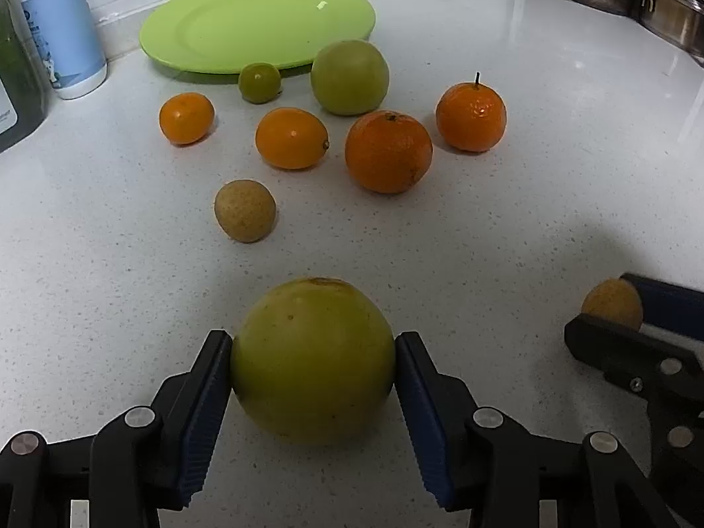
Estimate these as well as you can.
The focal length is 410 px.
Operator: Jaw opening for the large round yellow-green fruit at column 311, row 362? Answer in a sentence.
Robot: It's about 0.043 m across.
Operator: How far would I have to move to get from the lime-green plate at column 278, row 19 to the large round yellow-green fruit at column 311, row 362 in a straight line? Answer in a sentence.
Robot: My estimate is 0.376 m.
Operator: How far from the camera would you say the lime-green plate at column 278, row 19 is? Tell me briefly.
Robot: 0.371 m from the camera.
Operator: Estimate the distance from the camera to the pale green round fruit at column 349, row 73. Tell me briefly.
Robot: About 0.223 m.
